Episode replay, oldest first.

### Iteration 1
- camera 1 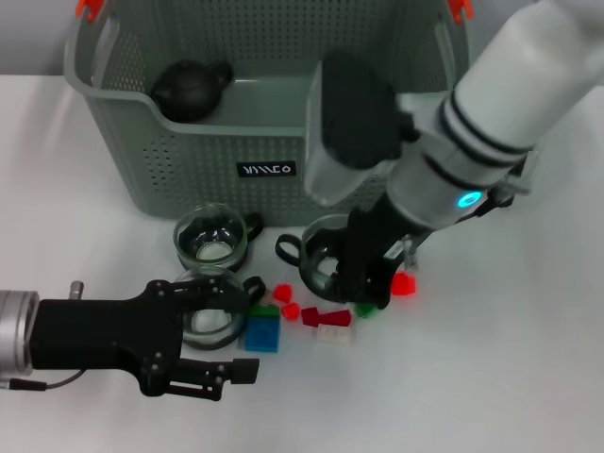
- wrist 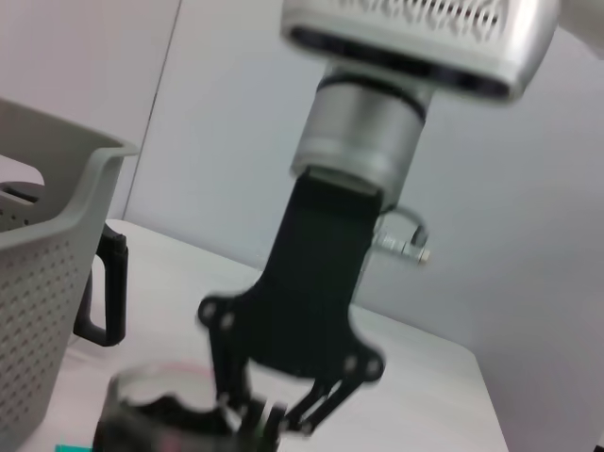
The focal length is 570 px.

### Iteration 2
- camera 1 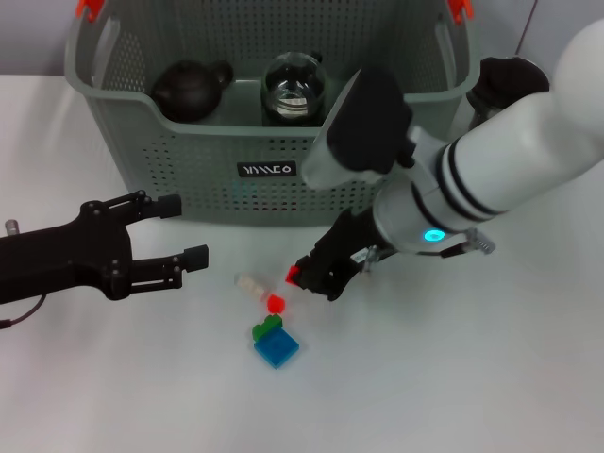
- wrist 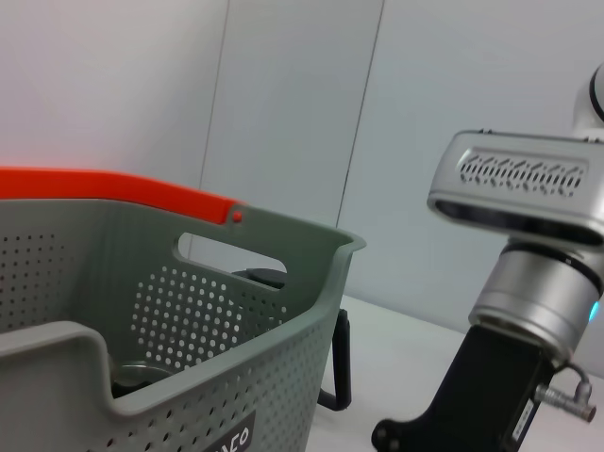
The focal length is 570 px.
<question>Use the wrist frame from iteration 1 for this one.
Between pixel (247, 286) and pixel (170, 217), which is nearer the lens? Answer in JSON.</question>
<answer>{"answer": "pixel (247, 286)"}</answer>
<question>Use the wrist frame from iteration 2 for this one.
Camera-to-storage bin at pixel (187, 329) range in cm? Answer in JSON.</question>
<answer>{"answer_cm": 49.4}</answer>
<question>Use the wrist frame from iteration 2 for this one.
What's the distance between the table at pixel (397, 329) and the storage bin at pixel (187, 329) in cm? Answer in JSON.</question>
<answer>{"answer_cm": 41.2}</answer>
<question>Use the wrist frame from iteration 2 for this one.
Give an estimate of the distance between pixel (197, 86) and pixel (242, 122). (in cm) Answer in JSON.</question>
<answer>{"answer_cm": 9.6}</answer>
